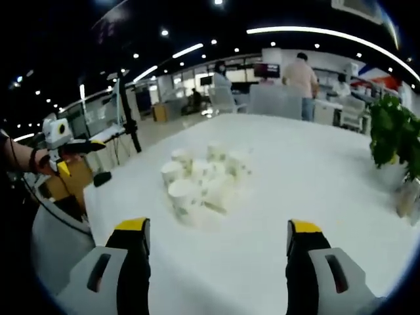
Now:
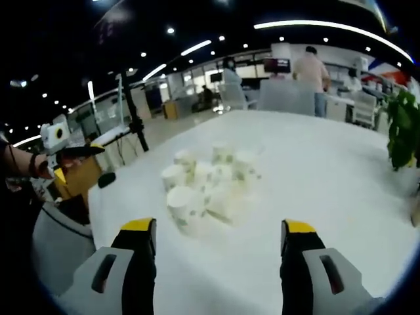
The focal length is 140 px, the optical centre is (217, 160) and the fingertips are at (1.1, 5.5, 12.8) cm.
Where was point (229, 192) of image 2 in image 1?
[223, 185]
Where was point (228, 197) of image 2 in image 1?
[223, 190]
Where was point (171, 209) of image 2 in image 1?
[172, 199]
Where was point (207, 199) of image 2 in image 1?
[204, 192]
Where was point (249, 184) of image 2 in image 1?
[241, 179]
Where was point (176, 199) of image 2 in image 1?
[177, 190]
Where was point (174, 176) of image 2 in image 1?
[173, 171]
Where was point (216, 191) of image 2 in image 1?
[212, 184]
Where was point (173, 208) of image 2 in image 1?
[174, 197]
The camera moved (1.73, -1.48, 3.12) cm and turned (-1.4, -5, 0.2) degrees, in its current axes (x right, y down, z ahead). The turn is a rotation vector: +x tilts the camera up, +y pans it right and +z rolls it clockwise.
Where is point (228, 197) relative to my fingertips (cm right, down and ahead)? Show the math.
In image 1: (223, 190)
Lens distortion: too large to triangulate
Depth by eye ≈ 24.7 cm
Right of the camera ≈ 2.0 cm
Down from the camera ≈ 6.9 cm
From the fingertips = (right, down, depth) - fingertips = (2.0, 6.9, 24.7) - (1.1, 5.5, 12.8) = (0.9, 1.4, 11.9) cm
If I closed now, would that point be between the fingertips? no
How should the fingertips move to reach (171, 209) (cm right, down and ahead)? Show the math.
In image 1: (172, 199)
Lens distortion: too large to triangulate
Depth by eye ≈ 20.6 cm
Right of the camera ≈ -7.3 cm
Down from the camera ≈ 8.0 cm
From the fingertips = (right, down, depth) - fingertips = (-7.3, 8.0, 20.6) - (1.1, 5.5, 12.8) = (-8.4, 2.5, 7.8) cm
If I closed now, would that point be between the fingertips? no
